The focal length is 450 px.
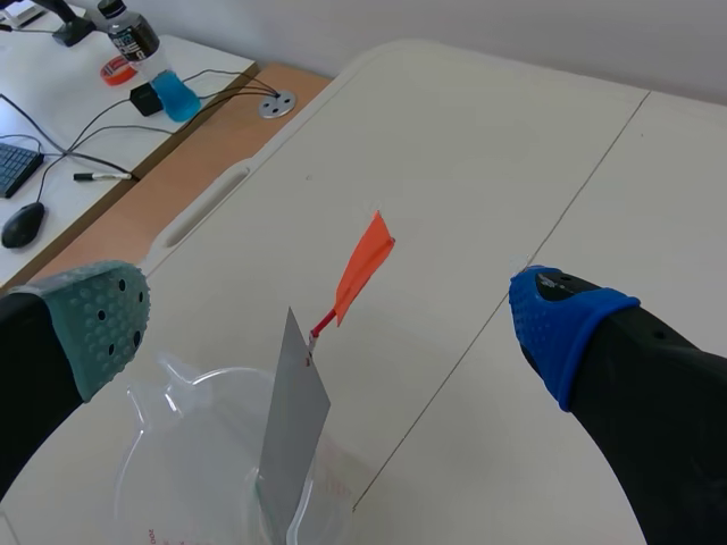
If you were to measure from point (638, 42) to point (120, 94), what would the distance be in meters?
1.02

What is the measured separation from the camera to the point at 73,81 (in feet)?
3.63

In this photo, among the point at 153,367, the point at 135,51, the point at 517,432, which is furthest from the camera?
the point at 135,51

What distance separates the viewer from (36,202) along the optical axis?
0.84 meters

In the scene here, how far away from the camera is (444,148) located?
374 mm

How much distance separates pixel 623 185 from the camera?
1.023 feet

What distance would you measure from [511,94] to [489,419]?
0.28 m

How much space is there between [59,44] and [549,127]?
1463 mm

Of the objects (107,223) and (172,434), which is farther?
(107,223)

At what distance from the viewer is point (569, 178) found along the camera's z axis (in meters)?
0.33

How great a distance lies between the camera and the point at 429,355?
28.2 cm

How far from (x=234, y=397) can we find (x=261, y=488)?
0.07m

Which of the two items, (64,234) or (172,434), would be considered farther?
(64,234)

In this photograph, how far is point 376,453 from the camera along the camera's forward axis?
0.26m

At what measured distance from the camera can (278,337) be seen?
0.32 meters

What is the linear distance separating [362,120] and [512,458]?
12.26 inches

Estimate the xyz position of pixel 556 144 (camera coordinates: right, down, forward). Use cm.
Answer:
(14.6, -9.8, 34.6)

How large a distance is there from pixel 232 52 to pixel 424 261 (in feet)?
3.04

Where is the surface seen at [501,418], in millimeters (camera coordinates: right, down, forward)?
(75, 84, 252)

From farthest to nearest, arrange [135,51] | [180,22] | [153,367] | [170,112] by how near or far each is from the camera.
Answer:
[180,22] > [170,112] > [135,51] > [153,367]

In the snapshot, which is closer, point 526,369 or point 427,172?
point 526,369

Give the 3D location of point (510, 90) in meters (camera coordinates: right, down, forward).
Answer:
(0.125, -0.159, 0.391)

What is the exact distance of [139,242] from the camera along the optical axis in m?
0.74
